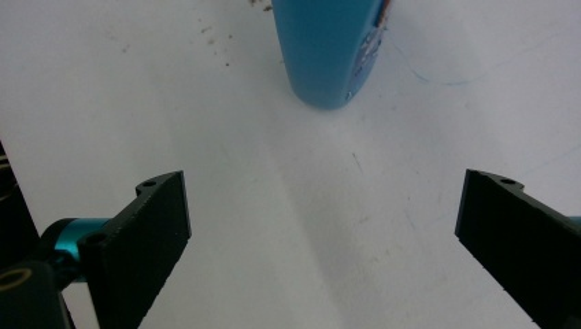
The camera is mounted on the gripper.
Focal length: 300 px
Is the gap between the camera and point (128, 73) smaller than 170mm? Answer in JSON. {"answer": false}
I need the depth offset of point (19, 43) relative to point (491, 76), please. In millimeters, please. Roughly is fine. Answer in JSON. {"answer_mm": 36}
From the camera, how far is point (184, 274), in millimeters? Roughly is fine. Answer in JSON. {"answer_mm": 210}
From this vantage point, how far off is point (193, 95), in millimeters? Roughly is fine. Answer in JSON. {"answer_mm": 219}
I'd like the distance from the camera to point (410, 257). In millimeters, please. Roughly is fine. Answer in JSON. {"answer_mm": 197}
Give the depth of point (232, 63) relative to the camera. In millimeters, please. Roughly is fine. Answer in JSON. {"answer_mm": 218}
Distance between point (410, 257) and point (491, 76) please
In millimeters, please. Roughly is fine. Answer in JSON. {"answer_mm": 134}
